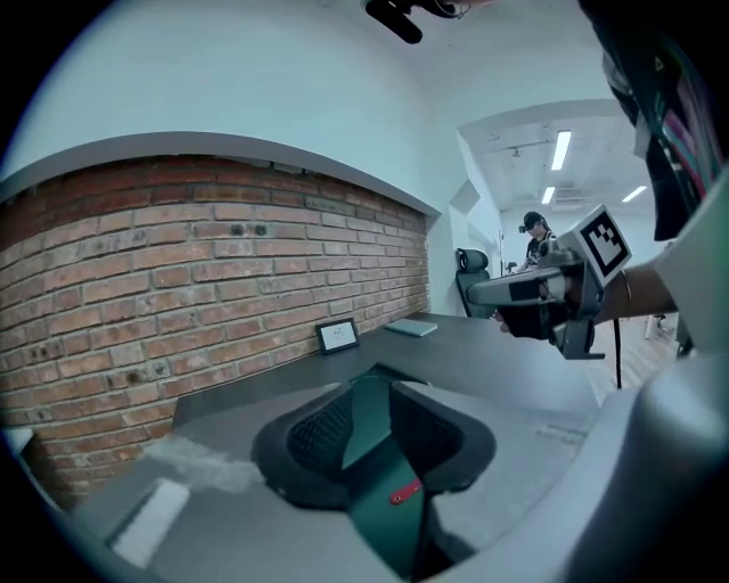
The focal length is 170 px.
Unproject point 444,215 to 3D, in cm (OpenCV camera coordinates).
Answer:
(50.6, -52.6, 101.5)

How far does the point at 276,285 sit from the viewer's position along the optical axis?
0.495 m

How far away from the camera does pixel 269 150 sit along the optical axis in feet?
1.178

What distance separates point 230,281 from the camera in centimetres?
40.1

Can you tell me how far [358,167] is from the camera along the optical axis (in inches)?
21.12

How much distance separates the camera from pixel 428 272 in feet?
3.811

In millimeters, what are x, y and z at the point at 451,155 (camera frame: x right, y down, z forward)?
(556, -934, 884)

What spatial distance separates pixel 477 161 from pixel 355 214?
100.39 inches

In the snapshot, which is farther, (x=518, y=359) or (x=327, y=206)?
(x=327, y=206)

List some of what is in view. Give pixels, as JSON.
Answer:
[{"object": "box", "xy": [382, 506]}, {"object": "knife", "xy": [406, 493]}]

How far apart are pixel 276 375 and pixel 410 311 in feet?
2.594

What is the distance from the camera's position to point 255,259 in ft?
1.467

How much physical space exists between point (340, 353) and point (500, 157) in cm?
321.7

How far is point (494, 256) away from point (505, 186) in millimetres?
1451

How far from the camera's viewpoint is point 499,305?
0.179 metres

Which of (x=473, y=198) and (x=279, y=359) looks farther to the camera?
(x=473, y=198)

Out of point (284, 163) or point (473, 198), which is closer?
point (284, 163)

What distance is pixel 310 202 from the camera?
560 mm
